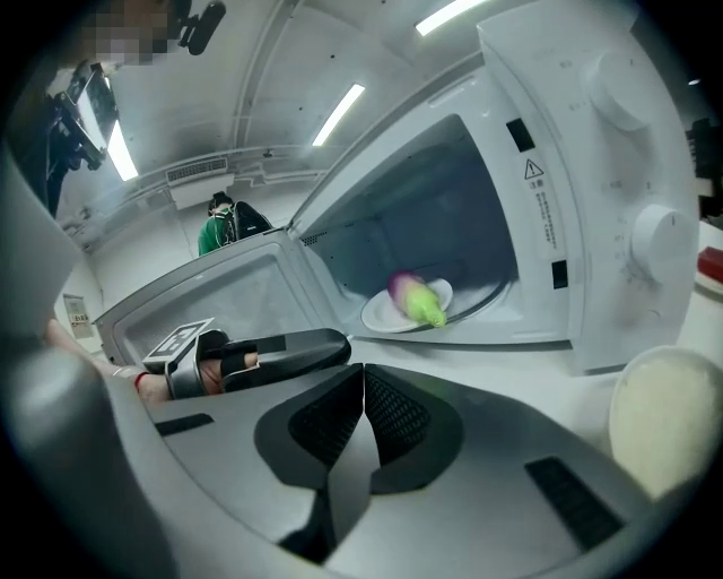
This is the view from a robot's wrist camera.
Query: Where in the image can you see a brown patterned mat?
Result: can't see any brown patterned mat
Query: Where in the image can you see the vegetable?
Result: [415, 297]
